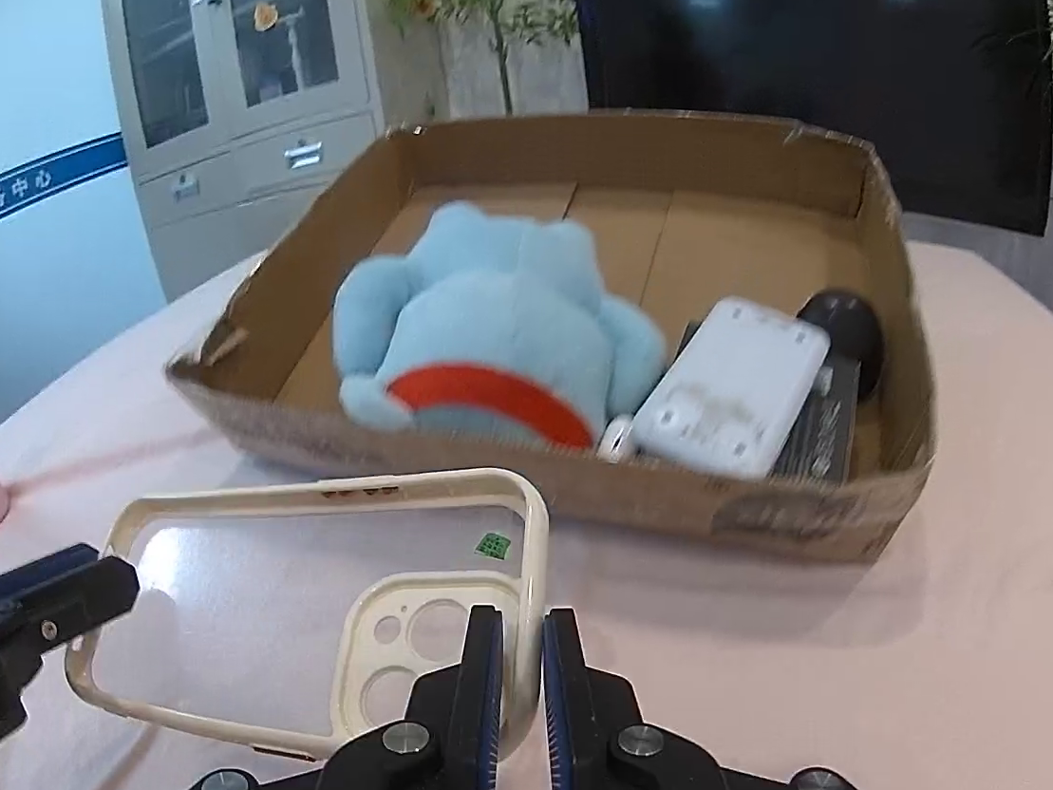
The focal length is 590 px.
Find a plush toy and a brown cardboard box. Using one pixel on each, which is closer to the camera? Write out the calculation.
Plush toy: pixel (492, 329), depth ≈ 28.8 cm
Brown cardboard box: pixel (698, 209), depth ≈ 45.7 cm
Compare the depths: 28.8 < 45.7
Answer: plush toy
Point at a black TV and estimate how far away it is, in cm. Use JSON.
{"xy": [777, 20], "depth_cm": 83.0}
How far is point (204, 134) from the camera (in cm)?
113.3
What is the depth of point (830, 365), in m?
0.296
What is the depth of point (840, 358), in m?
0.303
